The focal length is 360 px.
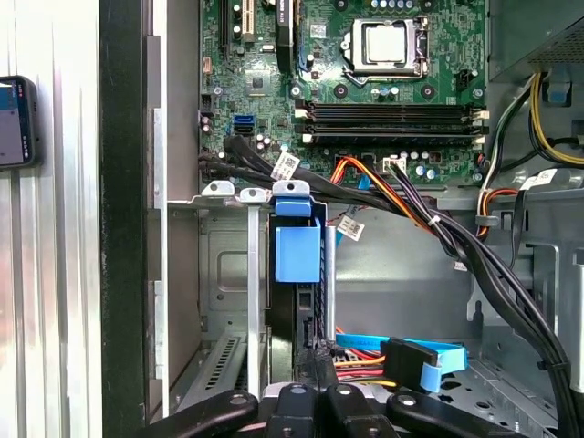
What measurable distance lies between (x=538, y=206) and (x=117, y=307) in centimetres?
26.0

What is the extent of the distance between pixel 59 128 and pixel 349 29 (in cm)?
27.2

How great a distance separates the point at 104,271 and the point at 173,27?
0.568 ft

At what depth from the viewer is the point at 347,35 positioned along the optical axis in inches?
12.05

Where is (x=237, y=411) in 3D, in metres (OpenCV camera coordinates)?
(-0.016, 0.054, 0.103)

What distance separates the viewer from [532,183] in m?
0.244

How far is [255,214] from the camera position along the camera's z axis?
0.563 feet

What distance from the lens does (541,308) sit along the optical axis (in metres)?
0.305

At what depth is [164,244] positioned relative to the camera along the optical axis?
159 mm

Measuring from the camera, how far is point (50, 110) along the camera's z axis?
12.70 inches

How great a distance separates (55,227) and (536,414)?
0.395 meters

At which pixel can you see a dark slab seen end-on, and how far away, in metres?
(309, 315), 0.175 metres

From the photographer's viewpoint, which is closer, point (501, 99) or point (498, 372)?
point (498, 372)

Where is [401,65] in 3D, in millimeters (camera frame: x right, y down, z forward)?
(93, -133, 302)

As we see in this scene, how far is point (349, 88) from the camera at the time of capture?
12.09 inches

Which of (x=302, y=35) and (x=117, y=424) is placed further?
(x=302, y=35)

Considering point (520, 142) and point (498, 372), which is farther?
point (520, 142)

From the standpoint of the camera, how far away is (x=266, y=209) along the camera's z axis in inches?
6.96
